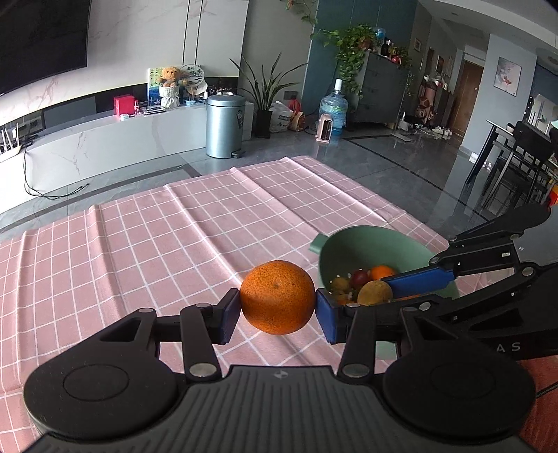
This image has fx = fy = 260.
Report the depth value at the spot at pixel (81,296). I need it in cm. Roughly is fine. 28cm from the camera.
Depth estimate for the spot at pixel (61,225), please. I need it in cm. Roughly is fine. That's 38cm.
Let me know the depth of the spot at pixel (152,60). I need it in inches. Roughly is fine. That's 52in.
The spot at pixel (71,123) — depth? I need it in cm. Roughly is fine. About 117cm.
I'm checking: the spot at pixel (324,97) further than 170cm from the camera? Yes.
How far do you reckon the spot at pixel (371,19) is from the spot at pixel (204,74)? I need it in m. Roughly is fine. About 2.24m apart.
